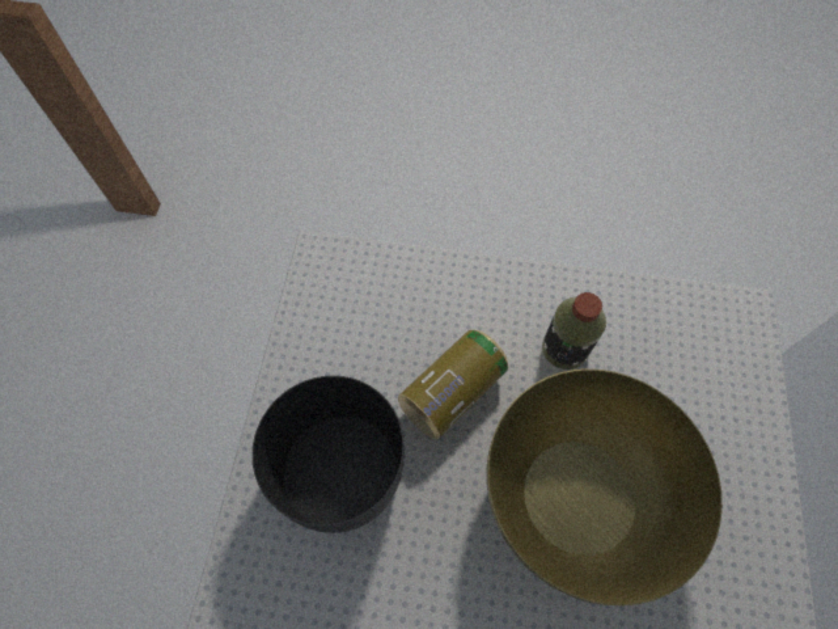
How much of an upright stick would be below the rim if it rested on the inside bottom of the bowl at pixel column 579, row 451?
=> ~9.8 cm
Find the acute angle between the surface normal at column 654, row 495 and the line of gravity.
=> ~45°
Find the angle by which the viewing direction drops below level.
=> ~63°
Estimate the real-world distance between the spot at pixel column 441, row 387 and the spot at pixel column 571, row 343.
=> ~15.4 cm
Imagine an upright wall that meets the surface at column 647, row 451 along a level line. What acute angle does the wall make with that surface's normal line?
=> ~50°
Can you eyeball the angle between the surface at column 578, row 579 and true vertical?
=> ~37°
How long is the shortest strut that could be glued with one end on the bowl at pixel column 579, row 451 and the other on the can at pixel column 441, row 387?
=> ~4.8 cm
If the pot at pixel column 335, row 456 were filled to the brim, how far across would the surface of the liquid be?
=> ~14.5 cm
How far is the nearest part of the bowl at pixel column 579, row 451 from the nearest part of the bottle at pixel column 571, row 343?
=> ~4.0 cm
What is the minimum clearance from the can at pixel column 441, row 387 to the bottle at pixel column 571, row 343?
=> ~5.7 cm
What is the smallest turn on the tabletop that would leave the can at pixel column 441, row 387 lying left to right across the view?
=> ~45°
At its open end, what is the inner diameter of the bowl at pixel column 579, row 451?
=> ~22.2 cm
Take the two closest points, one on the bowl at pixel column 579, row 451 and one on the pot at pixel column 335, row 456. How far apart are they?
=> ~8.2 cm
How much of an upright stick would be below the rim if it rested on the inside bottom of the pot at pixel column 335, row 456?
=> ~10.5 cm
